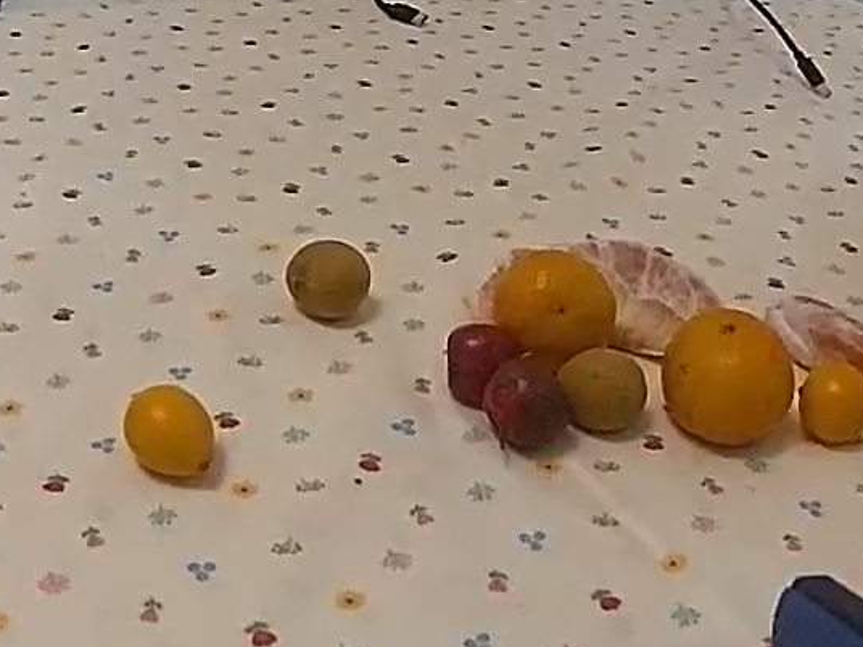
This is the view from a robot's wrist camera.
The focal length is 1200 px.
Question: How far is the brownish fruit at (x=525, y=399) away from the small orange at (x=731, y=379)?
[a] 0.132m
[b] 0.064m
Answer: b

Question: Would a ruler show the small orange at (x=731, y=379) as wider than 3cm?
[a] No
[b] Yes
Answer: b

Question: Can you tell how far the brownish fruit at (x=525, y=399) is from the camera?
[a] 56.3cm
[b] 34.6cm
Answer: b

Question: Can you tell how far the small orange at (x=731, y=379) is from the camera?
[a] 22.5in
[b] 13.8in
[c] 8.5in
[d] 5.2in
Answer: b

